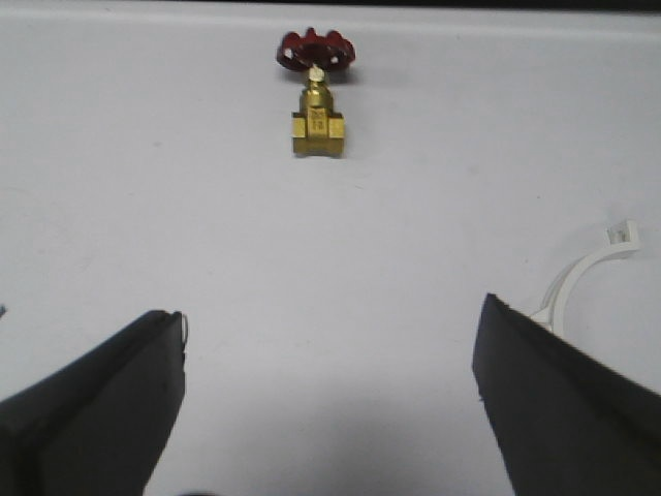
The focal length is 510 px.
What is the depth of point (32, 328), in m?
0.299
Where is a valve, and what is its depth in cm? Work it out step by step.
Position in the image: (313, 54)
Opposite edges: (315, 32), (315, 153)
Size in pixels = 153 - 32 = 121 px
Physical size ~ 7.7 cm
Distance from the camera = focal length * physical size / size in pixels = 510 * 7.7 / 121 = 32.5 cm
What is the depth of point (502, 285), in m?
0.325
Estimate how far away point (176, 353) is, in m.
0.107
